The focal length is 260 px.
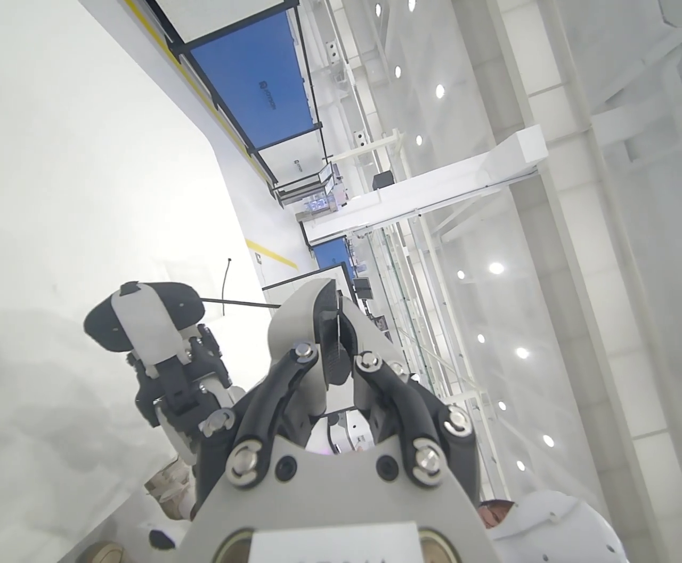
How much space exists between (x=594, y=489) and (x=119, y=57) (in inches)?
176.63

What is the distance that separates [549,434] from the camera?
2.934 meters

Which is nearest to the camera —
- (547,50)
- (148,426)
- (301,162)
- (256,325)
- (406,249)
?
(148,426)

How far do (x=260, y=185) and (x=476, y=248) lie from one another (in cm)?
297.4

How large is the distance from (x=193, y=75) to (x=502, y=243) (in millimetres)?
3399

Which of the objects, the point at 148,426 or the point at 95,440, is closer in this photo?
the point at 95,440

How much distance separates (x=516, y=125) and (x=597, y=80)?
632mm

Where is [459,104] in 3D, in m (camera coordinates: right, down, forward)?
(1.466, -2.325, 2.856)

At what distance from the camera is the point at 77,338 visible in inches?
7.61

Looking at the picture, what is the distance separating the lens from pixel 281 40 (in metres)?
1.626

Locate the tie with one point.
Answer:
[251,304]

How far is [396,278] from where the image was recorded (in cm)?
486.8

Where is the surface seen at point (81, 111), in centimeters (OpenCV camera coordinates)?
(-28.4, -20.7, 25.6)

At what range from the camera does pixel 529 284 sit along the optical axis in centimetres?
270.3

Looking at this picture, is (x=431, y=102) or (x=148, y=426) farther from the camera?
(x=431, y=102)

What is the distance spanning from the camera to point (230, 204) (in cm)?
58.1

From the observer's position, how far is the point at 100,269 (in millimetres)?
231

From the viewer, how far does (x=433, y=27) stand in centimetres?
290.8
